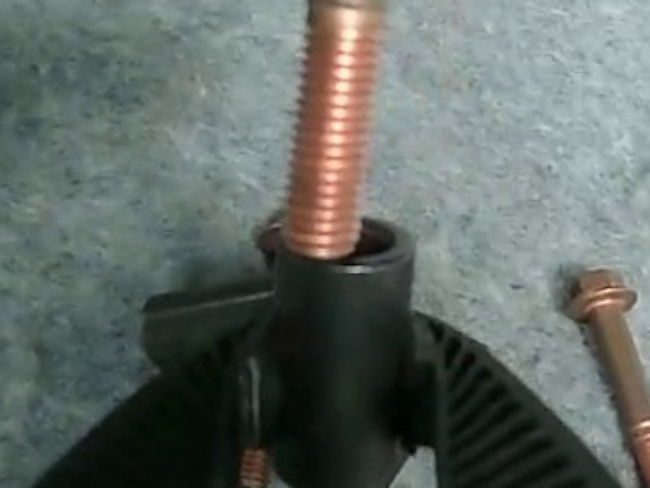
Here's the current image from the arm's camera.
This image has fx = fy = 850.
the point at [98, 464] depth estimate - 9.6 centimetres
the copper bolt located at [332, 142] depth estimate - 11.1 centimetres
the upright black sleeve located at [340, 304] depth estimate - 11.5 centimetres
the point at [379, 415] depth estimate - 12.2 centimetres
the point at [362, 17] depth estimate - 10.6 centimetres
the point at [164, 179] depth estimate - 24.0 centimetres
